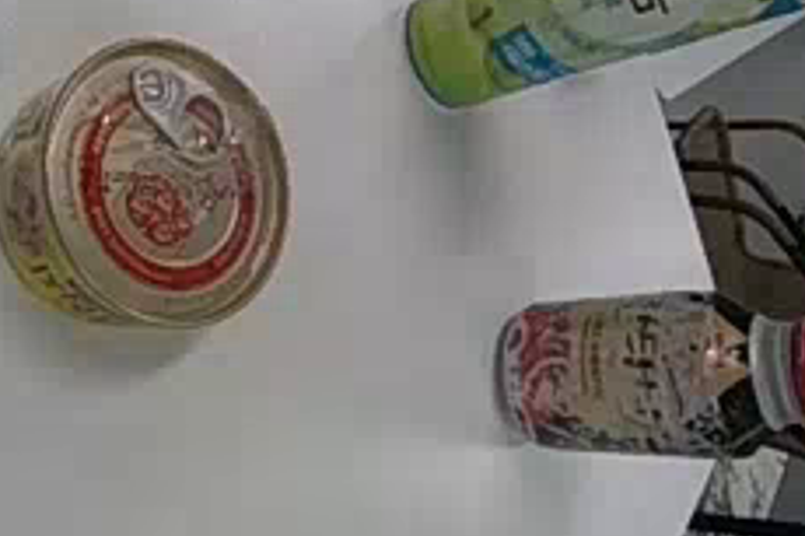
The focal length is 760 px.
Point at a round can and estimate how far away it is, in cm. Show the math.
Position in the image: (138, 166)
Endpoints: (141, 43), (141, 324)
Size in pixels = 324 - 43 = 281 px
Real size ~ 7.3 cm
Depth = focal length * real size / size in pixels = 760 * 7.3 / 281 = 19.7 cm
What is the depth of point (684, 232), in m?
0.54
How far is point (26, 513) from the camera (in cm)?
18.3
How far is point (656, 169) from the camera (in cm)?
52.5
